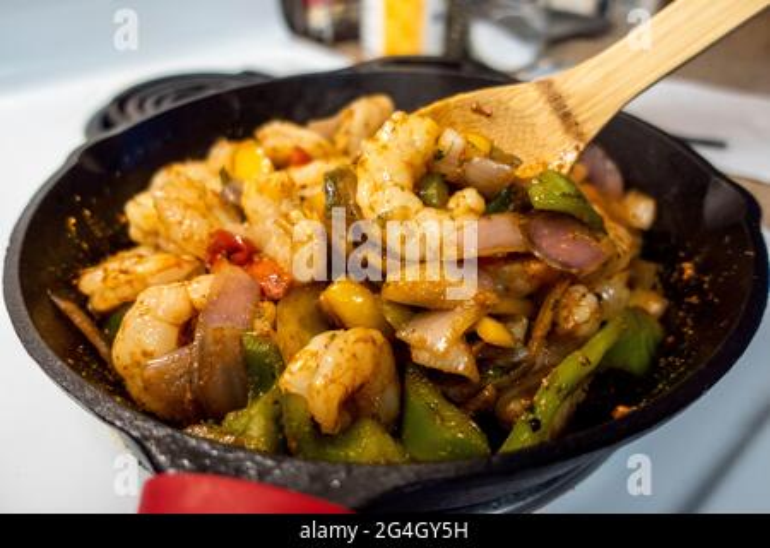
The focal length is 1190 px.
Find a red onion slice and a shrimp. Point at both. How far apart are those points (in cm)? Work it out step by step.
Red onion slice: pixel (223, 343), depth ≈ 41.7 cm
Shrimp: pixel (156, 333), depth ≈ 42.1 cm
Offset in the image plane ≈ 2.4 cm
Depth offset = 42.1 - 41.7 = 0.4 cm
Total distance = √(offset in the image plane² + depth offset²) = √(2.4² + 0.4²) = 2.4 cm
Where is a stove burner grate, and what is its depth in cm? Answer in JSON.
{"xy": [163, 96], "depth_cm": 62.4}
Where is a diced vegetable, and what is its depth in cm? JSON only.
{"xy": [562, 387], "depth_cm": 41.3}
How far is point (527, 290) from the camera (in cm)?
43.7
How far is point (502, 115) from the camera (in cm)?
49.1
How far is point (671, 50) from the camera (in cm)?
46.5
